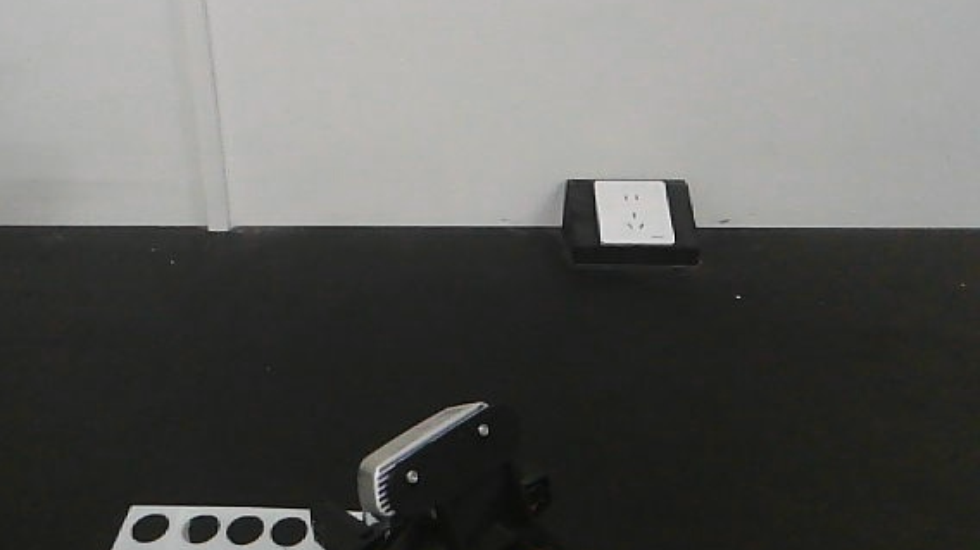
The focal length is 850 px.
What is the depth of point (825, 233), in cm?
107.4
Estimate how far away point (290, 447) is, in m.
0.742
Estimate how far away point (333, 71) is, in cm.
99.3
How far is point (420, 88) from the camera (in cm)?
100.6
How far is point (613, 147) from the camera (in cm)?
102.9
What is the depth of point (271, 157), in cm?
103.9
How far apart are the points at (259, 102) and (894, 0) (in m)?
0.735
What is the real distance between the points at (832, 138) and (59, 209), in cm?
96.8
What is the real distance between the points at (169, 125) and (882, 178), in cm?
87.4
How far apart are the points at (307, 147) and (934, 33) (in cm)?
73.8
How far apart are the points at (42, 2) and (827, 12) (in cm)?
89.6
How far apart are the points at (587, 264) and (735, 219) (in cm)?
23.0
